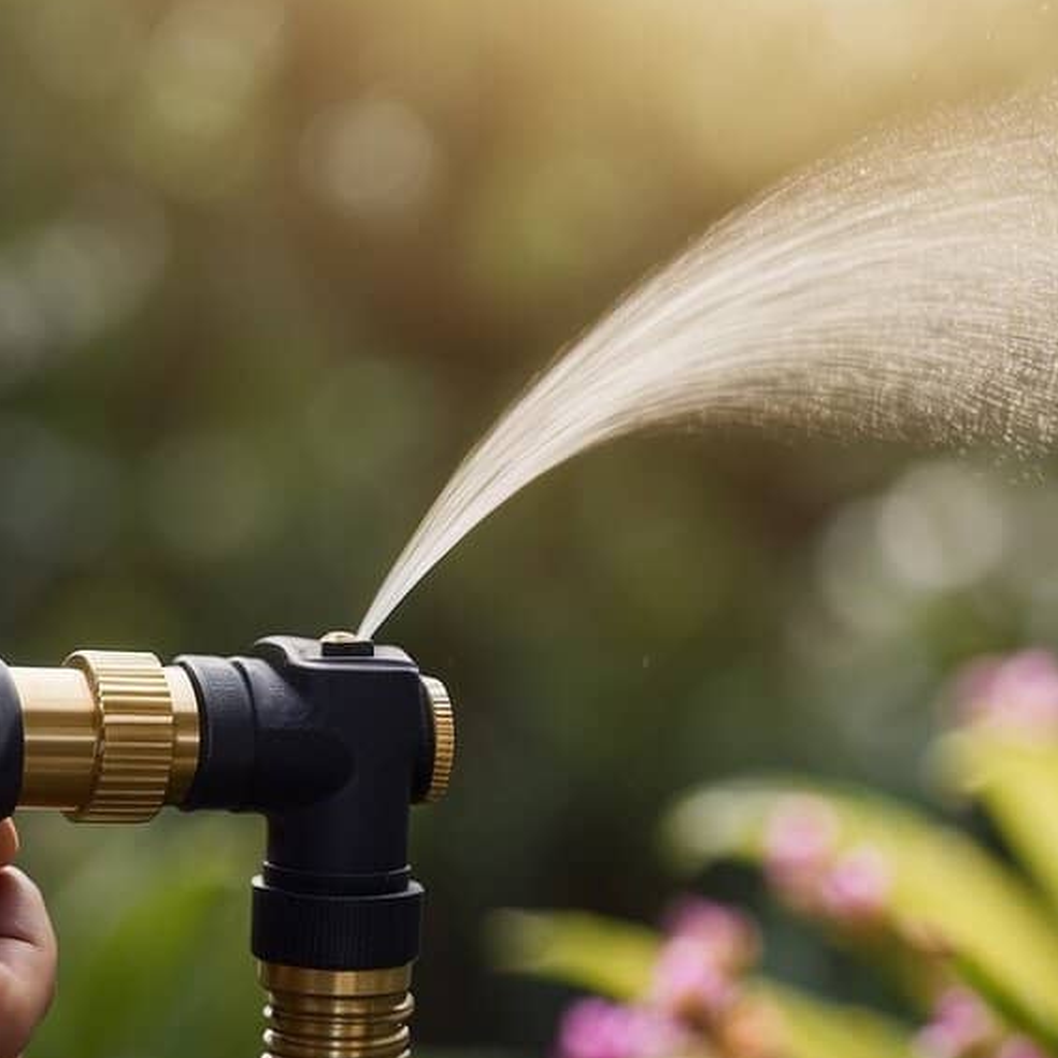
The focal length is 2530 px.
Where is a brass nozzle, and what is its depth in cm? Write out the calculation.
Pixel: (107, 735)
Opposite edges: (27, 743), (197, 728)
Apparent size = √((197 − 27)² + (743 − 728)²) = 171 px
True size ≈ 3.3 cm
Depth = focal length × true size ÷ apparent size = 2530 × 3.3 ÷ 171 = 48.8 cm
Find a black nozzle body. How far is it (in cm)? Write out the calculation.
Pixel: (320, 793)
Opposite edges: (288, 636), (356, 969)
Apparent size = √((356 − 288)² + (969 − 636)²) = 340 px
True size ≈ 7.0 cm
Depth = focal length × true size ÷ apparent size = 2530 × 7.0 ÷ 340 = 52.1 cm
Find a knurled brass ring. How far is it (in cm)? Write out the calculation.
Pixel: (128, 735)
Opposite edges: (128, 653), (129, 821)
Apparent size = √((129 − 128)² + (821 − 653)²) = 168 px
True size ≈ 3.3 cm
Depth = focal length × true size ÷ apparent size = 2530 × 3.3 ÷ 168 = 49.7 cm
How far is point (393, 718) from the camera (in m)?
0.522
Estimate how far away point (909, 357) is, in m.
0.606
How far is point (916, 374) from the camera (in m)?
0.607
